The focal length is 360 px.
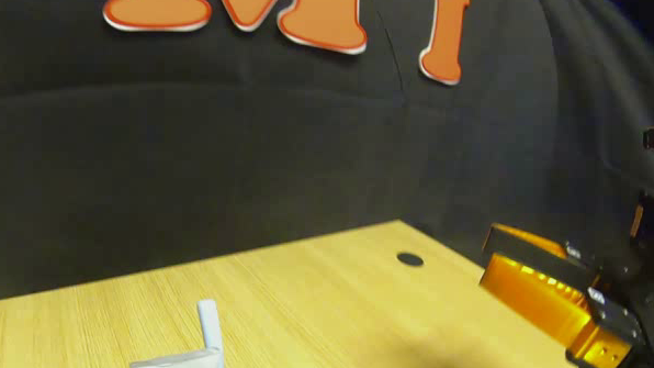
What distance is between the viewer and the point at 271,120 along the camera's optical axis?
537 mm

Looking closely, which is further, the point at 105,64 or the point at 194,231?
the point at 194,231

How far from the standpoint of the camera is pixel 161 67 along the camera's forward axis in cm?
39.5

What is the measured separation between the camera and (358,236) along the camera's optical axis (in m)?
0.82

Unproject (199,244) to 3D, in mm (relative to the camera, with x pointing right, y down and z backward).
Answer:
(-211, 112, -546)

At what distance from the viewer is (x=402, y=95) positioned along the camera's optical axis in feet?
2.33

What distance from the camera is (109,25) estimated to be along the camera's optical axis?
1.081 feet

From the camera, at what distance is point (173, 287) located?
1.631ft

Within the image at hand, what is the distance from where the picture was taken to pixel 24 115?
0.985 feet

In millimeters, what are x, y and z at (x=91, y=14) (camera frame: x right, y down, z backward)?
(-240, -254, -309)

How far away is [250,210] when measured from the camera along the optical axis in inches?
23.06

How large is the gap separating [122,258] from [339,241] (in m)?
0.47

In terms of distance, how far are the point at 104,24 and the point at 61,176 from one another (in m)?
0.23

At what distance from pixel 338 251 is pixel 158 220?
0.39 meters

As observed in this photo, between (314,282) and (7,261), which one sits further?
(314,282)

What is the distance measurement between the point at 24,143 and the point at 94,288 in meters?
0.29

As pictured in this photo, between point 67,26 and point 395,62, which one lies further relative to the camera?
point 395,62

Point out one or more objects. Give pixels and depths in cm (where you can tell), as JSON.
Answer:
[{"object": "white toothbrush", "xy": [215, 341]}, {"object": "wooden desktop", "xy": [24, 356], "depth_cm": 26.5}]
